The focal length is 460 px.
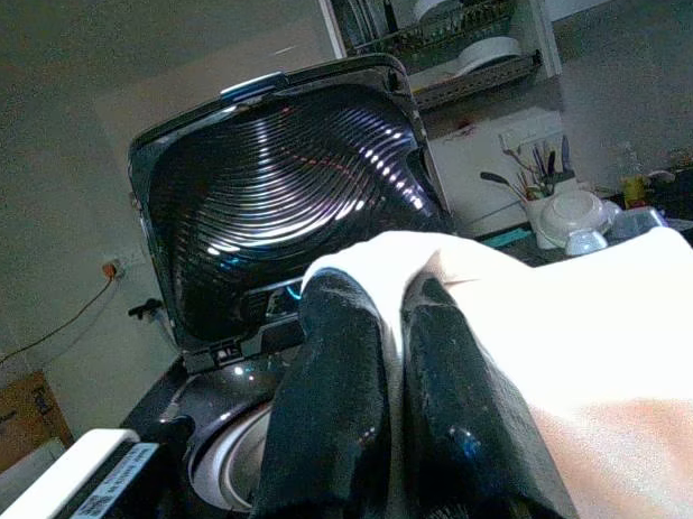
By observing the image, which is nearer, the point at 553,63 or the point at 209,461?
the point at 209,461

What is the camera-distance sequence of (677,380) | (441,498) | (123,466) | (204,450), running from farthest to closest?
(204,450), (123,466), (677,380), (441,498)

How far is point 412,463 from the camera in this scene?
0.064m

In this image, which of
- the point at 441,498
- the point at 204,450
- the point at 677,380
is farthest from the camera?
the point at 204,450

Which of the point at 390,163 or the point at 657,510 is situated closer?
the point at 657,510

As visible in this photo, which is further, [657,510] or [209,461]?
[209,461]

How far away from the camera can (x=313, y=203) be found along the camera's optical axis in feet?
2.185

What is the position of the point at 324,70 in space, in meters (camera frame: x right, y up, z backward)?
(-0.032, 0.275, -0.657)

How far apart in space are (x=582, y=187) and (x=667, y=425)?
1579 mm

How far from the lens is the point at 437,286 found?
85 mm

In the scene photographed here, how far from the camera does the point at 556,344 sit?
90 millimetres

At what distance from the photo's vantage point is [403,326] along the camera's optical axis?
0.248 feet

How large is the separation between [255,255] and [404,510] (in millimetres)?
620

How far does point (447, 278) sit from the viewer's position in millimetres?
105

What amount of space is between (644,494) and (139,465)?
5.00 inches

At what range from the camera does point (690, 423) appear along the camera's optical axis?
78mm

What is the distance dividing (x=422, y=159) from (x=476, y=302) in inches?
23.72

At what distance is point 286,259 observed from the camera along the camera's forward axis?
668 millimetres

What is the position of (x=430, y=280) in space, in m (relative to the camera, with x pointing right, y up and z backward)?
(0.016, -0.004, -0.087)

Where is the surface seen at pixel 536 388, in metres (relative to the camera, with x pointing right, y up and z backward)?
(0.035, -0.024, -0.083)

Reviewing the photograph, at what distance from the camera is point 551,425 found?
0.078 metres

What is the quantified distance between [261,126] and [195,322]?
0.310m
